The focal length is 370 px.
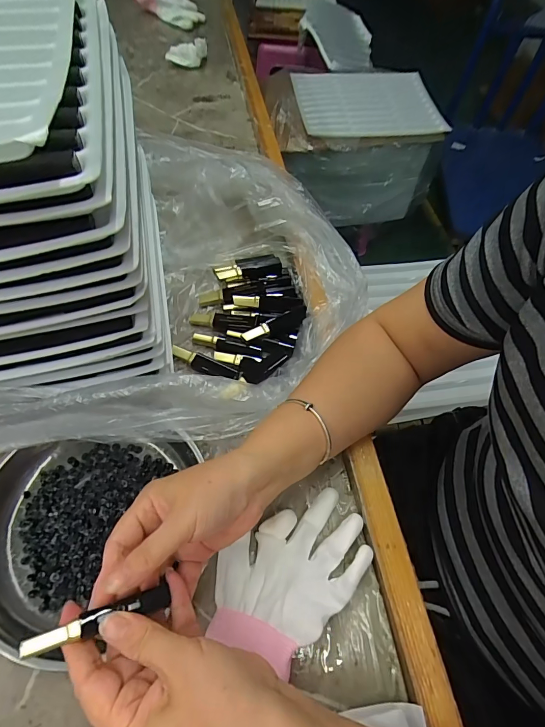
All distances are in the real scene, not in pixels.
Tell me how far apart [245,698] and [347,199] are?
125.4cm

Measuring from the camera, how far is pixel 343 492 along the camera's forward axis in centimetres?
36.9

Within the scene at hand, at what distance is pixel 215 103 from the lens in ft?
2.350

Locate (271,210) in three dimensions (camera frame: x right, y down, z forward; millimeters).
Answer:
(-1, -188, 458)

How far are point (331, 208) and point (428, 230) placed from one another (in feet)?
1.781

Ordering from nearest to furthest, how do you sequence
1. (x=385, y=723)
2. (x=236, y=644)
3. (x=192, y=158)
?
(x=385, y=723) → (x=236, y=644) → (x=192, y=158)

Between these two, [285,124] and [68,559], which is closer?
[68,559]

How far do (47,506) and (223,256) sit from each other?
341 mm

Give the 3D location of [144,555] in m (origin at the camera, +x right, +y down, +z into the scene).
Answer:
(-0.082, 0.122, 0.238)

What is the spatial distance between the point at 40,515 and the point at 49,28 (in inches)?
15.56

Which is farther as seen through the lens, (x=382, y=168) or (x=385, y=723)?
(x=382, y=168)

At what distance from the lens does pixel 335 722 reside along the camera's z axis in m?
0.212

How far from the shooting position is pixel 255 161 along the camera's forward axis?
49.4cm

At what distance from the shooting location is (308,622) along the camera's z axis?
30.4 centimetres

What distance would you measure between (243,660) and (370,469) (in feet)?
0.631

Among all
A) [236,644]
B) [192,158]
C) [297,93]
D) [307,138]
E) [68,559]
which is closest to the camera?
[236,644]

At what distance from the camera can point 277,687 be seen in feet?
0.707

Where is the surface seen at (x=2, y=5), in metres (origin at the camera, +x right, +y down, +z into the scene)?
(-0.209, -0.277, 0.289)

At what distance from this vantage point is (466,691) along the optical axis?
33.3 centimetres

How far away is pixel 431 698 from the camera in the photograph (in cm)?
27.6

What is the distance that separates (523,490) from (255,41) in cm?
156.6

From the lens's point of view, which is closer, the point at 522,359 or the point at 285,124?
the point at 522,359

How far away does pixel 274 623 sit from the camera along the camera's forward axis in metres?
0.301
